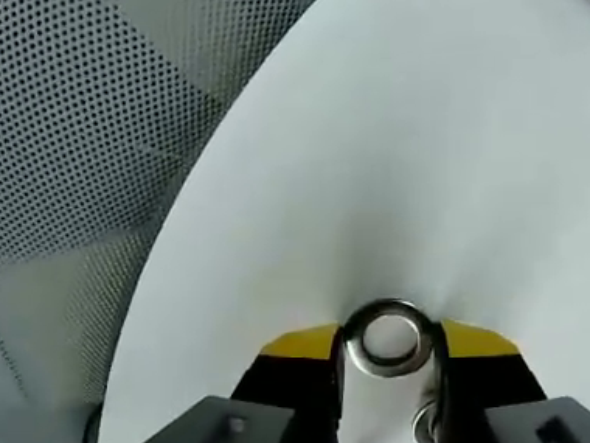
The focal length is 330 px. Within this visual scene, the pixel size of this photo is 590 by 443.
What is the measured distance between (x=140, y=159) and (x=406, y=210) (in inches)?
5.28

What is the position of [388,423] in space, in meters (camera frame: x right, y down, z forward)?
(0.036, 0.093, 0.124)

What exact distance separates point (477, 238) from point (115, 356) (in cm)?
20.5

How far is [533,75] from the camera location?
4.15 inches

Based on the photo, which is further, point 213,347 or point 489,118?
point 213,347

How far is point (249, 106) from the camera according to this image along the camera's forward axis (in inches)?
5.51

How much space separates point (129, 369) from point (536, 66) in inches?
10.48

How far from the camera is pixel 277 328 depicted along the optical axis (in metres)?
0.14

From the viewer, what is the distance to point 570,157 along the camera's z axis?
102 millimetres

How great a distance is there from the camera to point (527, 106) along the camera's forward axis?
10.7cm

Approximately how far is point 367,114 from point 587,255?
118mm

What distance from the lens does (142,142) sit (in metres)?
0.15

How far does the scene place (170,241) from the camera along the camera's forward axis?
0.496 feet

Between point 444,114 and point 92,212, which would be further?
point 92,212

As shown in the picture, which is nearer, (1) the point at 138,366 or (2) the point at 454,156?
(2) the point at 454,156

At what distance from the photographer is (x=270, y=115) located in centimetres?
13.7

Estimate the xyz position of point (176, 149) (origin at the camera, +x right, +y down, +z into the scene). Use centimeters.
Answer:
(-6.6, -3.6, 16.8)

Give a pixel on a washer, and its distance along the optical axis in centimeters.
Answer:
(387, 339), 12.3 centimeters
